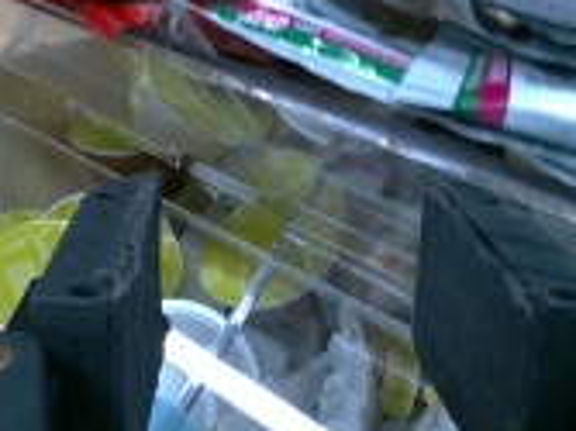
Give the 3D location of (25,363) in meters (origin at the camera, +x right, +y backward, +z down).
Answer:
(-0.024, -0.068, 0.014)

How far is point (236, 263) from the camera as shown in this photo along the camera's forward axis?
0.248 metres

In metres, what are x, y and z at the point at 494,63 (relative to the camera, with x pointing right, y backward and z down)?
(0.032, -0.120, -0.024)

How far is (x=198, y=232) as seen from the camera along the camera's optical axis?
258 mm

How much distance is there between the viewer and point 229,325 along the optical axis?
0.763ft

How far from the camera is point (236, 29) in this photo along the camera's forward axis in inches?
4.97

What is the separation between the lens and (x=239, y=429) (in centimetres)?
20.8

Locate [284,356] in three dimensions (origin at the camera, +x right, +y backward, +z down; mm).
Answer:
(-1, -230, 43)

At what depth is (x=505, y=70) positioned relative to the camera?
0.115 m

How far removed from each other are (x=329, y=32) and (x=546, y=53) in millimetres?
35

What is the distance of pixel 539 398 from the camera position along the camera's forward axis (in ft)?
0.244

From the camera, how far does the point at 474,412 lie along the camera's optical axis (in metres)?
0.085

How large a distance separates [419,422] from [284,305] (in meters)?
0.053

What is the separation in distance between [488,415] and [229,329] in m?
0.155

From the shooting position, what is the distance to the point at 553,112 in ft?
0.331

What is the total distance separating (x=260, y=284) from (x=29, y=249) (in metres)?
0.075
